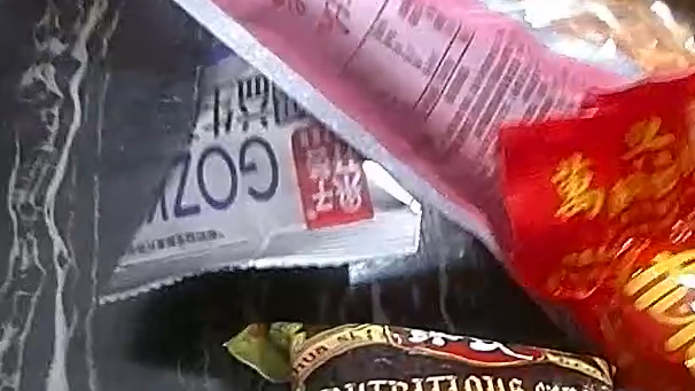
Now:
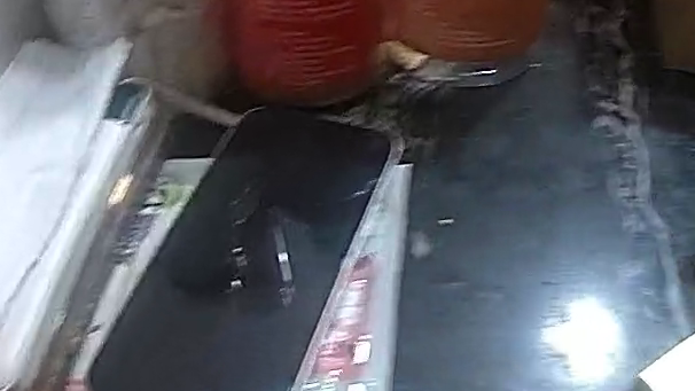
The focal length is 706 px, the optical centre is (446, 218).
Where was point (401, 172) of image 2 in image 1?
out of view
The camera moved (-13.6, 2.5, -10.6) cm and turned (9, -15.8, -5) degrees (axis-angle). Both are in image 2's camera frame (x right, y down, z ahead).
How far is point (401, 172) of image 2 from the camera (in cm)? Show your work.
In image 1: out of view, so can't triangulate
Estimated depth ~ 28.0 cm
